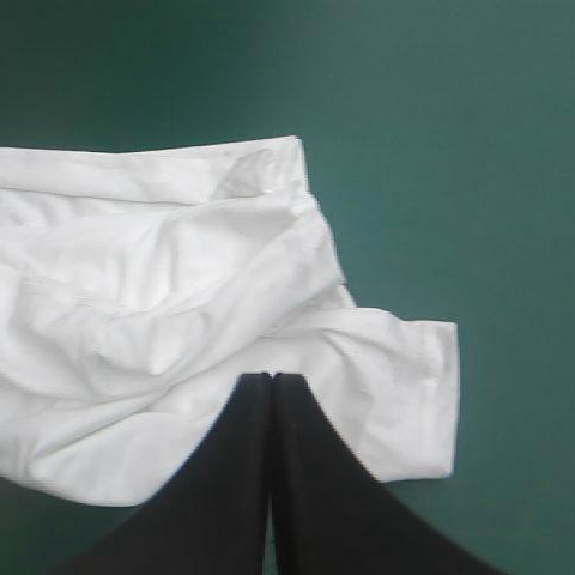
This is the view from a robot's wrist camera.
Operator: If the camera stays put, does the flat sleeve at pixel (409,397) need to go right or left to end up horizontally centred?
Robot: Left.
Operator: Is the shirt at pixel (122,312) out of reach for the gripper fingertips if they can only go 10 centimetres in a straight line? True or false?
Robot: True.
